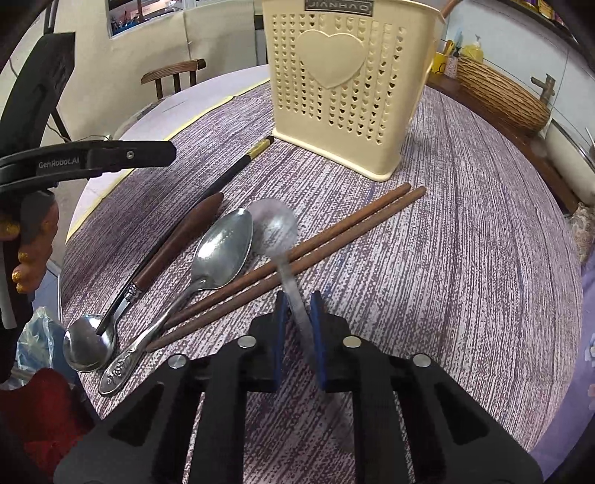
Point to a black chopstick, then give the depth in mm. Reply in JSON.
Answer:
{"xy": [238, 168], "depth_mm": 191}

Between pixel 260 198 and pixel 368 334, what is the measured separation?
0.12 m

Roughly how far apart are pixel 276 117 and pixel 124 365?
249 millimetres

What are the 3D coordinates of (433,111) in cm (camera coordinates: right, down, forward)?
(24.3, -23.1, 31.0)

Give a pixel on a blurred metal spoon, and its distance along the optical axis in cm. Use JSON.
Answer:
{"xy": [277, 227], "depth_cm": 15.8}

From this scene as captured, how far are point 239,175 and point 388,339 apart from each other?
17.1 centimetres

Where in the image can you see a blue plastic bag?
(37, 346)

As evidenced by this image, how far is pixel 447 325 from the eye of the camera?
0.385ft

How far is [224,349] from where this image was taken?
0.239 ft

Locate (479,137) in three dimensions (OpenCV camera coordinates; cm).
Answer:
(32.7, -18.5, 28.3)

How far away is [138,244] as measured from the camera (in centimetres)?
14.9

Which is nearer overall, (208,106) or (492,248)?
(492,248)

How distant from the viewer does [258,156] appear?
0.20 m

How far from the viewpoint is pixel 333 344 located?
0.261ft

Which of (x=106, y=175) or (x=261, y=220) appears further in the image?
(x=106, y=175)

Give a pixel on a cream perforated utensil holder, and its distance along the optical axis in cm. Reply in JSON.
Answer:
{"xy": [341, 82], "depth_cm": 13.9}

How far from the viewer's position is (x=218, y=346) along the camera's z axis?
4.42 inches

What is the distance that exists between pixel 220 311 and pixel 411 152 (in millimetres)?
243

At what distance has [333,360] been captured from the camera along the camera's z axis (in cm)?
7.2

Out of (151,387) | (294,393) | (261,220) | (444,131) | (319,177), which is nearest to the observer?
(151,387)

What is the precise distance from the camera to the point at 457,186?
0.19 m

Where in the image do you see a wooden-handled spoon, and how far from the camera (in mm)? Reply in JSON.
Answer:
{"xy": [178, 242], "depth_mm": 141}

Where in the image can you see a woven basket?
(498,97)
